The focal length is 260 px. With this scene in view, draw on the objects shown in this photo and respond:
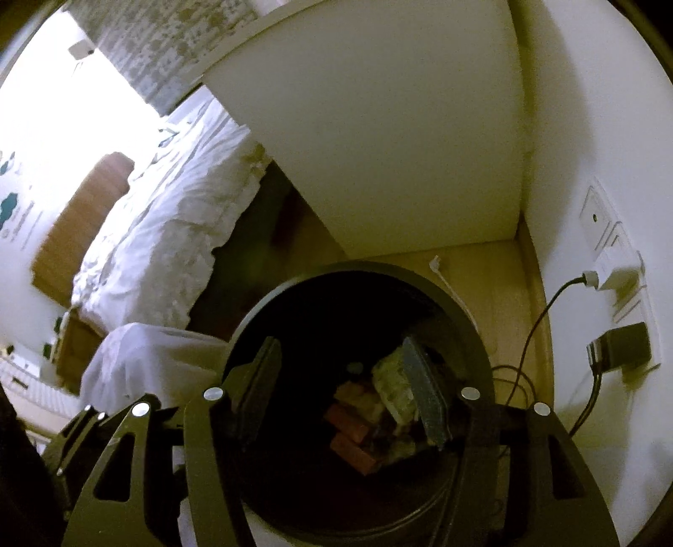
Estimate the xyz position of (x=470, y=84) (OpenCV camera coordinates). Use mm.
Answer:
(237, -352, 321)

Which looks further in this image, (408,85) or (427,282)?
(408,85)

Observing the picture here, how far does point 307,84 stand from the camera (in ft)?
1.232

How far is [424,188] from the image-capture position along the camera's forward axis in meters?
0.580

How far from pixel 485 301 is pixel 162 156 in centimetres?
238.9

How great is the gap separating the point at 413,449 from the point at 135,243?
914 mm

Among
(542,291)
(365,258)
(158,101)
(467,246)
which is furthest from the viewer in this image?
(158,101)

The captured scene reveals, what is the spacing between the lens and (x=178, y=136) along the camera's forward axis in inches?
61.78

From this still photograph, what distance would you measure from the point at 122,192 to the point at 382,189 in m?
2.651

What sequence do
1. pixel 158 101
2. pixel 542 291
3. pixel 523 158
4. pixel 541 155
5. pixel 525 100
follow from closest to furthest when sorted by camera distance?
pixel 525 100 < pixel 541 155 < pixel 523 158 < pixel 542 291 < pixel 158 101

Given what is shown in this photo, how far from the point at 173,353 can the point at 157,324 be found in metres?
0.322

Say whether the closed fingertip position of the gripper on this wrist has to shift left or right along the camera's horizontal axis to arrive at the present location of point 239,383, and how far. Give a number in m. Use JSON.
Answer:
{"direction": "left", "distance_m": 0.038}

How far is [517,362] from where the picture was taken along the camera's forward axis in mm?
520

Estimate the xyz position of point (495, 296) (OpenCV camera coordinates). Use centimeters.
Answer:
(43.7, 4.3, 63.1)

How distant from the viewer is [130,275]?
1.807 feet

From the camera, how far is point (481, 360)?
0.168 m

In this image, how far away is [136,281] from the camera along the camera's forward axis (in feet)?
1.696

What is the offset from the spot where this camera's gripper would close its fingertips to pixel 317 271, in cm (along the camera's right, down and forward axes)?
(-2.4, -4.7, 15.1)

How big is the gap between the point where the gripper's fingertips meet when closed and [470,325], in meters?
0.116

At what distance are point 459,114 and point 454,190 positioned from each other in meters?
0.213

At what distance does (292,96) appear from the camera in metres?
0.399

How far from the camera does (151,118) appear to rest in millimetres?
1501

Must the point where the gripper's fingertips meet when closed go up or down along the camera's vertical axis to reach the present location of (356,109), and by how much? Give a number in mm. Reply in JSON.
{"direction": "up", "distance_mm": 363}

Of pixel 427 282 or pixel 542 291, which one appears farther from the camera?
pixel 542 291

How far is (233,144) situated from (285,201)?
32.2 centimetres

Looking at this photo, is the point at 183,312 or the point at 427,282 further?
the point at 183,312

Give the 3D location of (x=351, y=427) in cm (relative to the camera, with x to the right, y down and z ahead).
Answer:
(2.1, 24.1, 37.9)
